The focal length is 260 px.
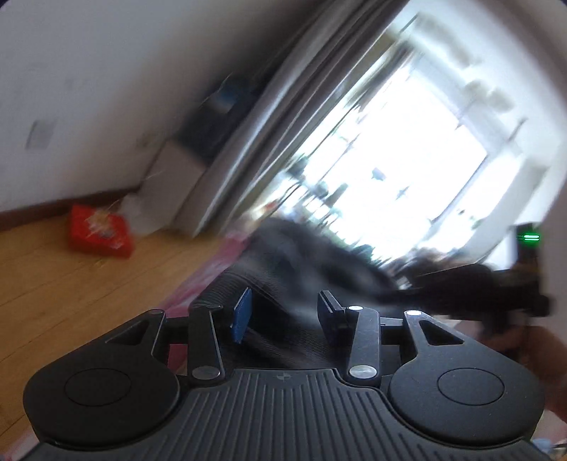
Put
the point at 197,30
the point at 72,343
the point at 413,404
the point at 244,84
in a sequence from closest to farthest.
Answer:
1. the point at 413,404
2. the point at 72,343
3. the point at 197,30
4. the point at 244,84

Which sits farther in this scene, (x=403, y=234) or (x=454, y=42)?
(x=403, y=234)

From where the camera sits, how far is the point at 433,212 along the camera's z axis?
8.681ft

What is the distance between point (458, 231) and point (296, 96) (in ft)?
7.100

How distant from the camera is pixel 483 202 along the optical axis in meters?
2.100

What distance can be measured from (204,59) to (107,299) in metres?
0.863

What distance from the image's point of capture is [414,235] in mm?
2708

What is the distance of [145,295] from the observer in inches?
29.72

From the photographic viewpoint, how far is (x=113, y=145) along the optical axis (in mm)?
731

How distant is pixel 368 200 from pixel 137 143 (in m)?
2.345

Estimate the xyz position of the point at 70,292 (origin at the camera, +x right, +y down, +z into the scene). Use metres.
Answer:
(-0.589, 0.160, 0.538)

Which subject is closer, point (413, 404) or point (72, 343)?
point (413, 404)

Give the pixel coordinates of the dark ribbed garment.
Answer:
(283, 269)

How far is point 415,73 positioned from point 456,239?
1689mm

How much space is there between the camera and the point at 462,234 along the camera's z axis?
212.1cm

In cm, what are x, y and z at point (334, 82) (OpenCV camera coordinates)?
(23.8, -72.0, 110.7)

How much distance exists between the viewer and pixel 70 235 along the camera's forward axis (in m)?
0.632

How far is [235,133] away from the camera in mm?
1014
